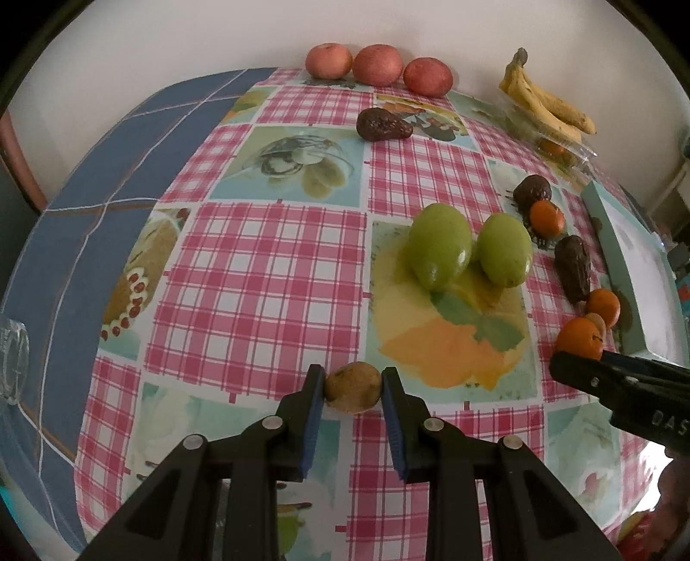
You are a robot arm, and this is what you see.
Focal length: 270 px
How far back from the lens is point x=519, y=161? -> 23.9 cm
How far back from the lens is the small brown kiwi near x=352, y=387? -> 10.9 cm
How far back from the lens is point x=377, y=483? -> 10.6 cm
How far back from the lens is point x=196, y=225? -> 15.7 cm
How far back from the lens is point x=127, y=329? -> 12.2 cm
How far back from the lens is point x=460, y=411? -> 12.5 cm
